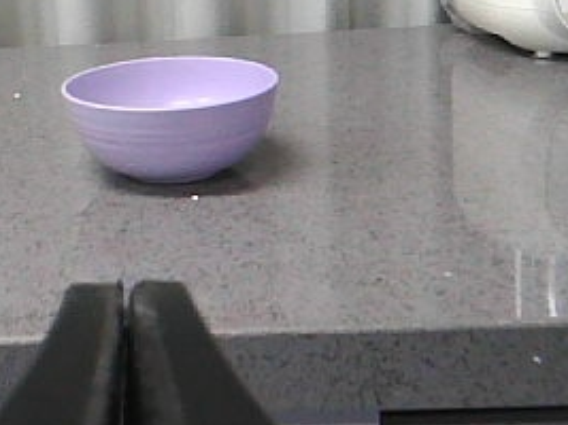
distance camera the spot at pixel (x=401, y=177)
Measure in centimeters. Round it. approx. 63 centimeters
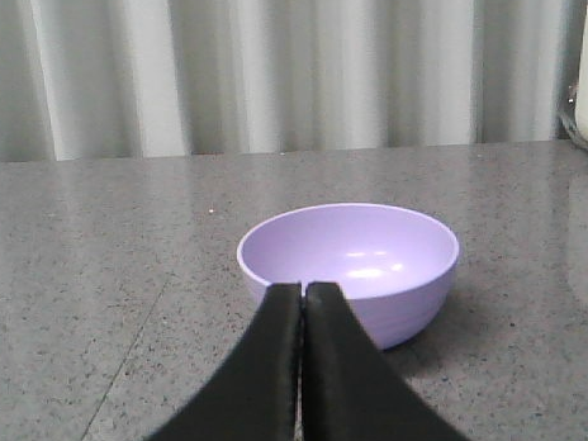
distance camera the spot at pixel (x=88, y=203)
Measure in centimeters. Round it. approx. 65 centimeters
